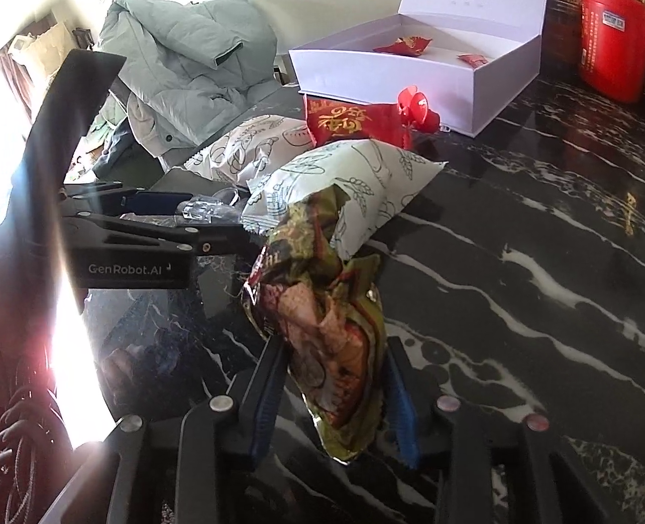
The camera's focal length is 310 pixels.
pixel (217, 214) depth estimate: 0.196 m
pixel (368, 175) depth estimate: 0.151 m
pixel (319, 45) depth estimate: 0.313 m
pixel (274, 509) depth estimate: 0.103 m
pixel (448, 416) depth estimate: 0.068 m
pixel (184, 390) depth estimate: 0.148 m
